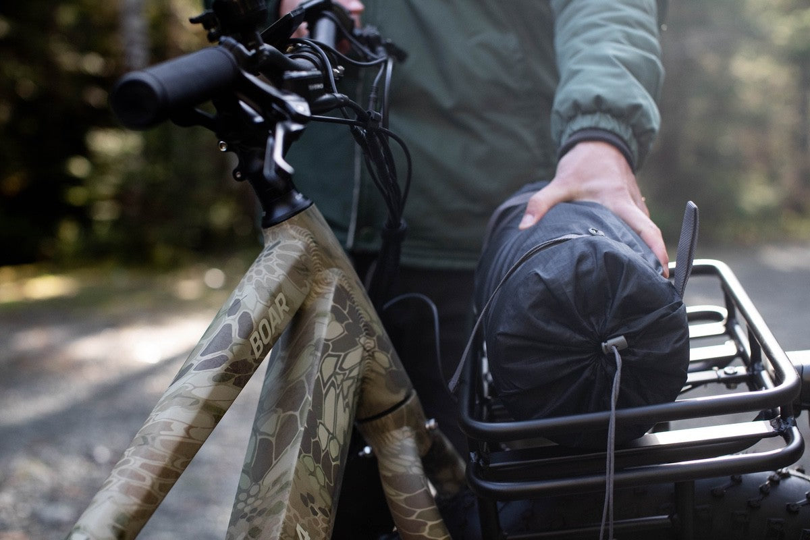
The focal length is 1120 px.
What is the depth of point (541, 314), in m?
0.99
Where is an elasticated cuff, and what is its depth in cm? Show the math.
Location: (598, 137)
Edge pixels: (568, 138), (629, 147)
Span in the image = sqrt((629 - 568)^2 + (147 - 138)^2) = 62 px
Real span ≈ 6.7 cm
Depth = focal length * real span / span in the image = 1120 * 6.7 / 62 = 121.0 cm
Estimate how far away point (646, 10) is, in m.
1.30
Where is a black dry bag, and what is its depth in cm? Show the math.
Location: (578, 316)
Edge pixels: (511, 198), (643, 433)
Span in the image = sqrt((643 - 511)^2 + (433 - 198)^2) = 270 px
Real span ≈ 24.1 cm
Depth = focal length * real span / span in the image = 1120 * 24.1 / 270 = 100.0 cm
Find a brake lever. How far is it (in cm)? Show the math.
Location: (279, 150)
Edge pixels: (271, 182), (289, 120)
Span in the image = sqrt((289 - 271)^2 + (182 - 120)^2) = 65 px
Real span ≈ 5.5 cm
Depth = focal length * real span / span in the image = 1120 * 5.5 / 65 = 94.8 cm
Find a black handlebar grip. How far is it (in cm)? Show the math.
Location: (171, 86)
Edge pixels: (113, 111), (235, 61)
Span in the image = sqrt((235 - 113)^2 + (111 - 61)^2) = 132 px
Real span ≈ 10.6 cm
Depth = focal length * real span / span in the image = 1120 * 10.6 / 132 = 89.9 cm
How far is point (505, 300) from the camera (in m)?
1.02
